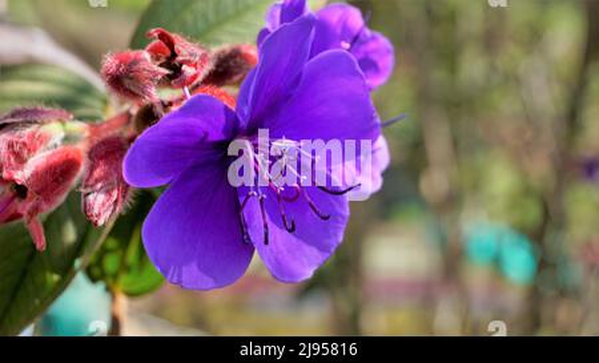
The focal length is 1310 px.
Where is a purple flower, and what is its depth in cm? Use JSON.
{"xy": [246, 214], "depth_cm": 36.8}
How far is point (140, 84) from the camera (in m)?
0.35
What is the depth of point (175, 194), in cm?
35.7
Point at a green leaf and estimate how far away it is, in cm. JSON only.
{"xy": [127, 254], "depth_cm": 44.0}
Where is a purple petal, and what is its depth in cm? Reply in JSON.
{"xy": [197, 230], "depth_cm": 36.1}
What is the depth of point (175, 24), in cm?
42.8
